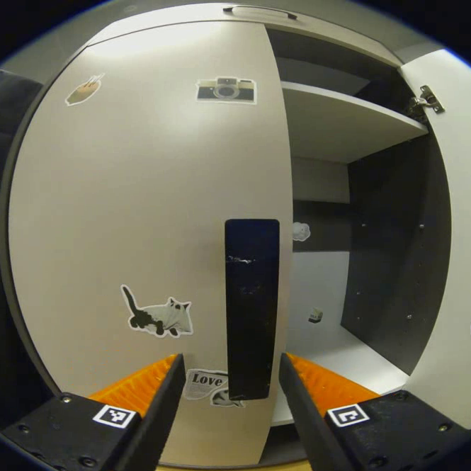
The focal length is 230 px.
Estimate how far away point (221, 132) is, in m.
0.142
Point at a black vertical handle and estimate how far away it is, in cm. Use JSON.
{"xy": [252, 234], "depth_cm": 11.7}
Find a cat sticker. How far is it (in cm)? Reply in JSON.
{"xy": [161, 319], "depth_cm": 16.5}
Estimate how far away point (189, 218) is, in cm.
15.3
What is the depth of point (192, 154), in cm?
14.4
